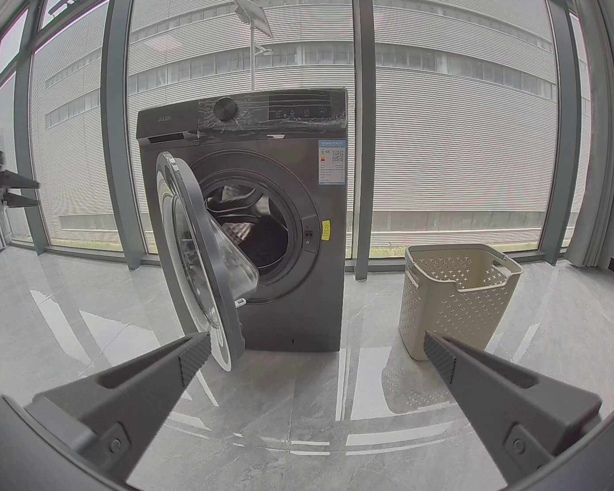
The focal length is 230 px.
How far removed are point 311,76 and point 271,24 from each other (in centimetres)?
37.7

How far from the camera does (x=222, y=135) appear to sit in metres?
0.504

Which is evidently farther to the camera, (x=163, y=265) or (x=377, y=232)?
(x=377, y=232)

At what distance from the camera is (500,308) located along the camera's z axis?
61.5 centimetres

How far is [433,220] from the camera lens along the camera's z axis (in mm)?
1231

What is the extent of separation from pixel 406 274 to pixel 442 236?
749 millimetres

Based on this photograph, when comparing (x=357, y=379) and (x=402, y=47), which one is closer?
(x=357, y=379)

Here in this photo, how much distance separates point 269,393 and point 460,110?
1.539 metres

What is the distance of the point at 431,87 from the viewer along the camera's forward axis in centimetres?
90.9

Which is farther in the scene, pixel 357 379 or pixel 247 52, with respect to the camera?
pixel 247 52

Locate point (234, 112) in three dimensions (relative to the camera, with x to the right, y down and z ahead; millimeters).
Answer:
(-176, -314, 474)

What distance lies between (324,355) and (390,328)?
0.994 feet

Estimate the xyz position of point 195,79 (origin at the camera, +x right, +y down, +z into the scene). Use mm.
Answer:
(-627, -902, 987)

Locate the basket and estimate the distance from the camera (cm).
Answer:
[455, 297], 59.0 cm

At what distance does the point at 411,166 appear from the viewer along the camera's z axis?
3.573 feet

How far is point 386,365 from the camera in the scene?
72.6 centimetres

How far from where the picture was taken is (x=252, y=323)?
74.7 centimetres

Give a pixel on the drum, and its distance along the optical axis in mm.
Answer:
(258,229), 658 mm

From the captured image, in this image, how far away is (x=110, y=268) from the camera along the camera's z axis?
1335mm
